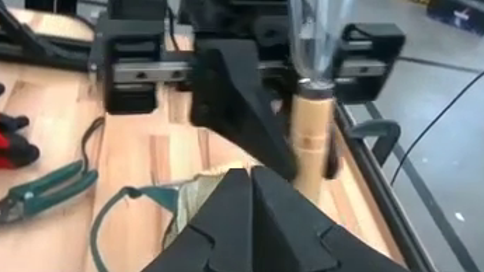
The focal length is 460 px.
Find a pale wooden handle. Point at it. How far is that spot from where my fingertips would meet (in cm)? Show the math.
Where the fingertips would meet: at (249, 186), depth ≈ 10.9 cm
Pale wooden handle: at (313, 111), depth ≈ 20.8 cm
Forward = object depth - fingertip depth = 20.8 - 10.9 = 9.9 cm
Right of the fingertips ≈ 3.9 cm
Down from the fingertips ≈ -1.7 cm
Distance = √(forward² + right² + down²) = √(9.9² + 3.9² + (-1.7)²) = 10.8 cm
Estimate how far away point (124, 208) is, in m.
0.54
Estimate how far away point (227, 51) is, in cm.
24.1
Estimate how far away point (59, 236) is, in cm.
48.6
